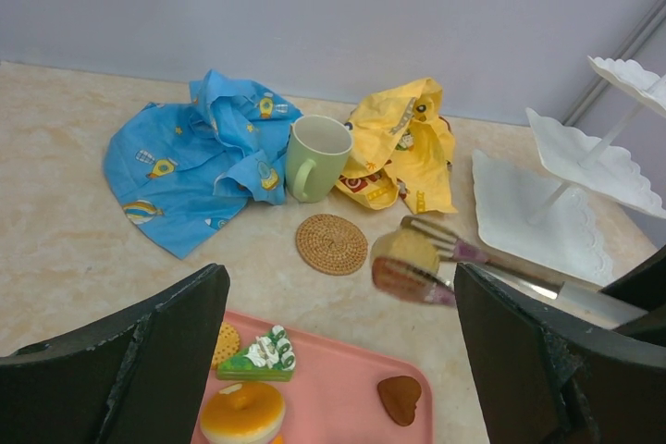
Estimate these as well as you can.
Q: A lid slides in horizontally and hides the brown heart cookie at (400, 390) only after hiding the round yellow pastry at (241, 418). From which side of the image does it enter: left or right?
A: Left.
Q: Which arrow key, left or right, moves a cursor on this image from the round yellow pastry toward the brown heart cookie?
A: Right.
